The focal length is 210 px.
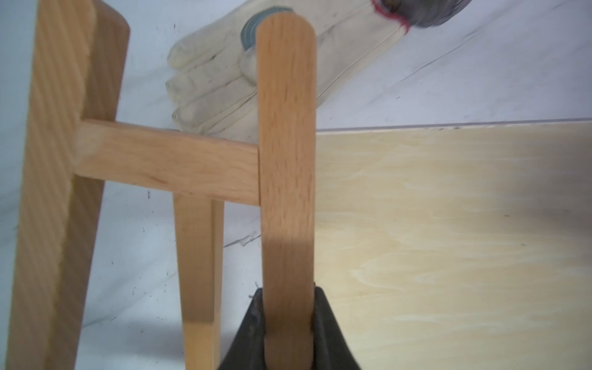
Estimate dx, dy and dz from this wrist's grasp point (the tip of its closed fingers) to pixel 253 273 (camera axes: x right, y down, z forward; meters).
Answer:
(-0.036, 0.031, 0.101)

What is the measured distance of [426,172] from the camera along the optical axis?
21.2 cm

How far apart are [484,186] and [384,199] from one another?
0.10 metres

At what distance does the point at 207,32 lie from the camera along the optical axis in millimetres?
216

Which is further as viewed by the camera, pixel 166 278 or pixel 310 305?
pixel 166 278

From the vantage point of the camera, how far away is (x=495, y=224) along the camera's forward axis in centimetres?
20.5

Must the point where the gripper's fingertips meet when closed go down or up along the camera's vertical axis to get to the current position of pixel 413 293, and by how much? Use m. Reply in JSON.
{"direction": "down", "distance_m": 0.047}

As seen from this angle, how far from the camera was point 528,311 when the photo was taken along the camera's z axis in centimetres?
19.6

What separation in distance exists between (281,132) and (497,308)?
0.27 m

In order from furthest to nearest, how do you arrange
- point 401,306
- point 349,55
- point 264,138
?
point 349,55
point 401,306
point 264,138

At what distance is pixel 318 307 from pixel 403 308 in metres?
0.16

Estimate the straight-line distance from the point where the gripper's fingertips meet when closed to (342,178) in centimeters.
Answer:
13.7

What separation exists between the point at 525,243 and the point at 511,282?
0.128 ft

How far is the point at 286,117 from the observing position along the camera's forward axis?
0.07 m

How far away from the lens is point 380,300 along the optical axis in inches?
7.65

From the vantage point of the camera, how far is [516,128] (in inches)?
8.67

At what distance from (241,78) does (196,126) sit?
6.3cm

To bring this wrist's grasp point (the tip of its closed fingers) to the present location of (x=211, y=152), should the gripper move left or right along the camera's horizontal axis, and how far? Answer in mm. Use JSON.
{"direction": "left", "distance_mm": 26}

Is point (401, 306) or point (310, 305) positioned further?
point (401, 306)

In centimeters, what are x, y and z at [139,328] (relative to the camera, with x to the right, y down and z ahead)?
(-13.9, 12.5, 18.9)

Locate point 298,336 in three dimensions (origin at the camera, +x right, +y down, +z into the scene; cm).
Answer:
(0.2, 5.3, 7.6)

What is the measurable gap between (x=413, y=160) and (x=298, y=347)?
0.20 meters

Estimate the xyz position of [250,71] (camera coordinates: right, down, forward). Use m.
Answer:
(-0.040, -0.102, 0.203)

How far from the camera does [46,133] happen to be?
68mm

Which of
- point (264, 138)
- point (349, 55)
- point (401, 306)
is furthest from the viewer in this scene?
point (349, 55)

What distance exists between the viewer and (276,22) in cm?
6.1
